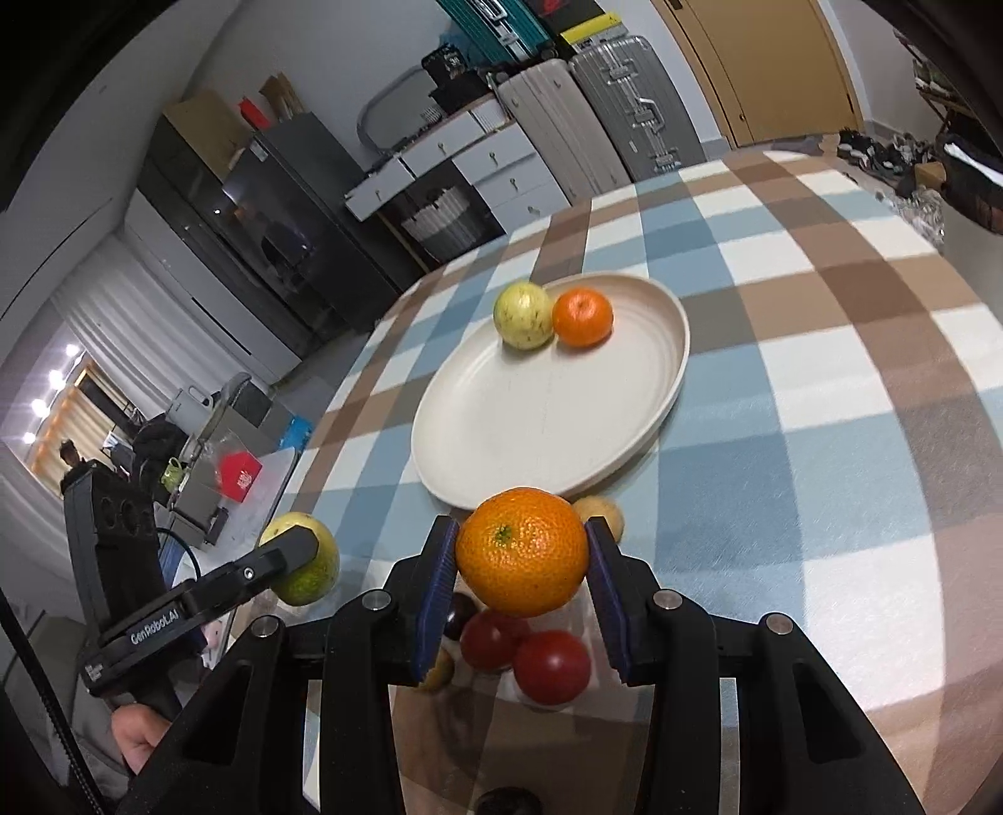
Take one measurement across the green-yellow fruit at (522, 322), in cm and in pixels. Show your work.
Physical span ≈ 6.0 cm
Endpoints: (522, 352), (524, 279)
Span in the image = √((524 - 522)² + (352 - 279)²) = 73 px
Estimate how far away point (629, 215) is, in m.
0.41
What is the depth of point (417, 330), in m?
0.52
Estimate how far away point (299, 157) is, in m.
1.86
